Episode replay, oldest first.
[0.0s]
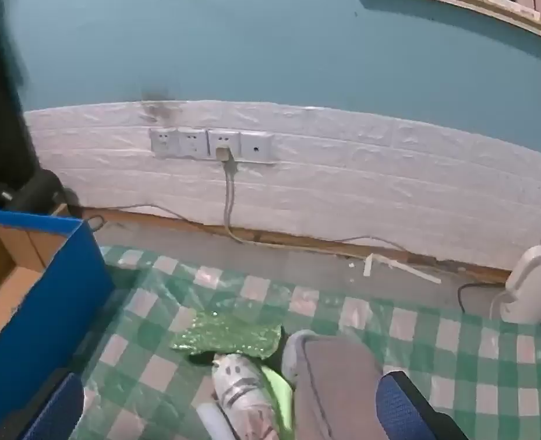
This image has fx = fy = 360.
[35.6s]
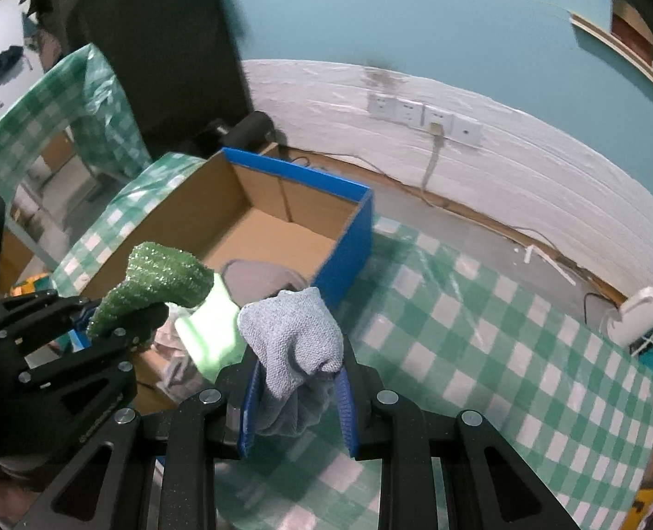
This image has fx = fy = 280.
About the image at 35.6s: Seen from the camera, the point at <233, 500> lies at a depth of 19.2 centimeters.
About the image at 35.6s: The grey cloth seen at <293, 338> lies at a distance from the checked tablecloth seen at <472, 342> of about 25.8 centimeters.
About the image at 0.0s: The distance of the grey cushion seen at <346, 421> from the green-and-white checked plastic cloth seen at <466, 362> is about 17.9 centimeters.
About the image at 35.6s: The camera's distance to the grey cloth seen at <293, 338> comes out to 9.8 centimeters.
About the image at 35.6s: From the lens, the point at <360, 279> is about 32.7 centimeters away.
